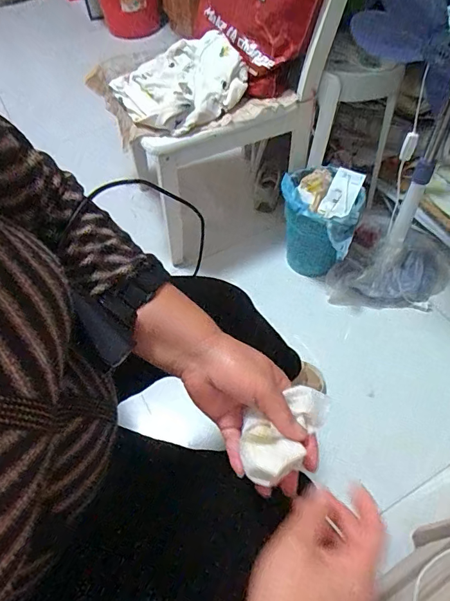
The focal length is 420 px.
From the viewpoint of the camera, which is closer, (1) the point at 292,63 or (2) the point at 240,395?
(2) the point at 240,395

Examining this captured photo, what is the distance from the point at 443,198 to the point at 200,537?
105.1cm

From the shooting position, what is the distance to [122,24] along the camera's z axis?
77.73 inches

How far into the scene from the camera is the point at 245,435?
0.369m

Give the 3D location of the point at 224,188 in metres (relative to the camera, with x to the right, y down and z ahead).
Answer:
(-0.001, -0.364, 1.375)

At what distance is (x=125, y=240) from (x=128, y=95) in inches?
27.99

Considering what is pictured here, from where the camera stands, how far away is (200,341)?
373 mm

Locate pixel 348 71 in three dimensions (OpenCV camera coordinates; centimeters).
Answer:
(27.3, -50.6, 93.6)

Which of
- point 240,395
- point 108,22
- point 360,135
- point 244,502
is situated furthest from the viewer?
point 108,22

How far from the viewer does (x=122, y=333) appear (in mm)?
348

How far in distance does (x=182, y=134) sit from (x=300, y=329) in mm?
610

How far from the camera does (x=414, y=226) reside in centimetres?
118.1

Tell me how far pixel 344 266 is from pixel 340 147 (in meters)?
0.431

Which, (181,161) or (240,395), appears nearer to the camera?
(240,395)

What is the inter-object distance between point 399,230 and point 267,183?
0.412 meters

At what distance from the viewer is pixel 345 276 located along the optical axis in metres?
1.123

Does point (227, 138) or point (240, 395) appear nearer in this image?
point (240, 395)

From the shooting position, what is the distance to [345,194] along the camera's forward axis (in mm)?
1047

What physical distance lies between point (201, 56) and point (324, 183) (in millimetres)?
412

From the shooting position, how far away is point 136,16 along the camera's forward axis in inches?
76.49

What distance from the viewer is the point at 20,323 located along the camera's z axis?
0.239 meters

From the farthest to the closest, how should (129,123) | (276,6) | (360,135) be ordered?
(360,135)
(129,123)
(276,6)

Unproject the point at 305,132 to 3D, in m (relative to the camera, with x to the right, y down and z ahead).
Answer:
(0.200, -0.415, 1.051)
